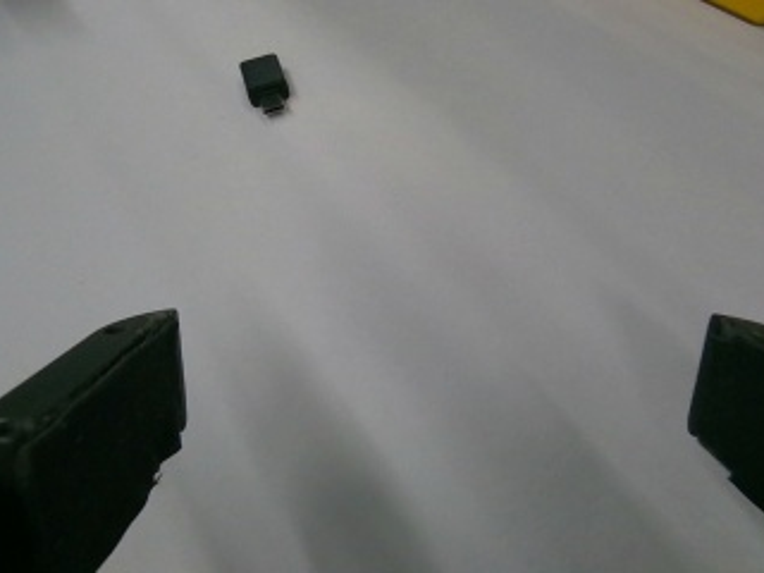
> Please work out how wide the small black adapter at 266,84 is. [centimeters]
1.4cm.
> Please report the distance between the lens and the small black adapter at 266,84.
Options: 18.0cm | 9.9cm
18.0cm
